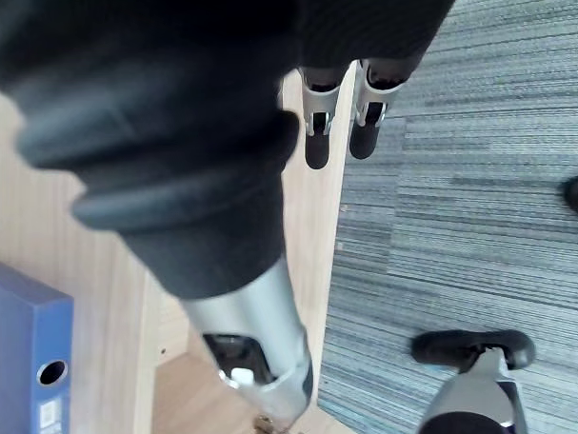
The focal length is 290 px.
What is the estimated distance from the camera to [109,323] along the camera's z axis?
25.4cm

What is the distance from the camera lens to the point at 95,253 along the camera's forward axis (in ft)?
0.86

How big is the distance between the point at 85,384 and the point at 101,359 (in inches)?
1.70

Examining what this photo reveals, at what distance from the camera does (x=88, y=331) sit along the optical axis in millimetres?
270

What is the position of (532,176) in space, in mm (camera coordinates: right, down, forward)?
(398, -66, 484)

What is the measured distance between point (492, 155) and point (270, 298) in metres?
0.58

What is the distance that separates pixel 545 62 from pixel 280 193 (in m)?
0.64

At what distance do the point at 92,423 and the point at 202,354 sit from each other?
0.46m

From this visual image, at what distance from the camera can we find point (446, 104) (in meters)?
0.54

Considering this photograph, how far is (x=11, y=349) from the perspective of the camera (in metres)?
0.27

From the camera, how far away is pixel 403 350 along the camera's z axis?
0.57 m

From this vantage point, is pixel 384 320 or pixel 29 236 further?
pixel 384 320

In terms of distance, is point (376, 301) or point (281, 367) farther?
point (376, 301)

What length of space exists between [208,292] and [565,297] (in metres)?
0.62

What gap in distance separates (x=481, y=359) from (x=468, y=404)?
0.20m

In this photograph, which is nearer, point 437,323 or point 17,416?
point 17,416

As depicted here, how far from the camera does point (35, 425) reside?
0.854 feet

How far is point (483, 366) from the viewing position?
1.367ft

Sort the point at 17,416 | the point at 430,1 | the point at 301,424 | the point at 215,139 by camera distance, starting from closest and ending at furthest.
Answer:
1. the point at 215,139
2. the point at 430,1
3. the point at 17,416
4. the point at 301,424

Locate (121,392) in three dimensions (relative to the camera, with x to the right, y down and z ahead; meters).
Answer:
(-0.151, 0.158, 0.248)

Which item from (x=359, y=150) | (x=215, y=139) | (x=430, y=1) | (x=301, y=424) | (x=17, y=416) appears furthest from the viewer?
(x=301, y=424)

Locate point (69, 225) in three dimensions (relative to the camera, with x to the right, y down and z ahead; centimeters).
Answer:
(-21.9, 0.8, 27.9)

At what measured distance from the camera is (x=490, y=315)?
0.51m
